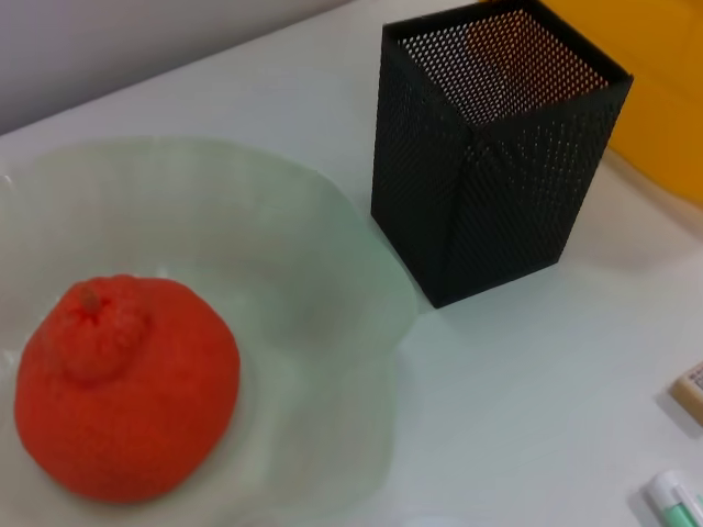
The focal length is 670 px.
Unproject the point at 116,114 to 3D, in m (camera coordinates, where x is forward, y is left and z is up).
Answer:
(0.418, 0.141, 0.094)

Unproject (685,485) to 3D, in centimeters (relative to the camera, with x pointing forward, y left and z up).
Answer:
(26.5, -13.4, -8.6)

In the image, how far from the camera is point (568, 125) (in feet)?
0.848

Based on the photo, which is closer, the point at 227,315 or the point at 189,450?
the point at 189,450

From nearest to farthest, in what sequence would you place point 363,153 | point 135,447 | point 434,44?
point 135,447 → point 434,44 → point 363,153

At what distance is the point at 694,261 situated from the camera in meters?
0.349

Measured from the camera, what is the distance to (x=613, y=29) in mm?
347

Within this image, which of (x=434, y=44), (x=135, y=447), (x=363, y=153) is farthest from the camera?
(x=363, y=153)

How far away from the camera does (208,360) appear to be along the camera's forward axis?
25.6 cm

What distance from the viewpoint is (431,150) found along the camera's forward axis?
27.4 cm

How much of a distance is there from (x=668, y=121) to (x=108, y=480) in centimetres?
30.8

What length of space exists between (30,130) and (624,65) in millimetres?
339

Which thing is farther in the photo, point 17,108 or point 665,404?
point 17,108

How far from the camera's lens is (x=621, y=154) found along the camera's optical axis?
1.294ft

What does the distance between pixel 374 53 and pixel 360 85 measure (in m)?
0.036

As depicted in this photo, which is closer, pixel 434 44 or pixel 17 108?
pixel 434 44

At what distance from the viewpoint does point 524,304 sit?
330 millimetres

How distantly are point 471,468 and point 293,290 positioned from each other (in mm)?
111

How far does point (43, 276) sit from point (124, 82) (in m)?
0.184

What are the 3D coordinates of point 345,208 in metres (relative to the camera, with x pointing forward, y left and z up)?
(0.294, -0.001, 0.026)

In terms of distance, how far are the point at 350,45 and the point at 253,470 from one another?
12.22 inches

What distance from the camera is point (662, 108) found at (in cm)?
34.2

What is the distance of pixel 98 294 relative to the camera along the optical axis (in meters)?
0.231
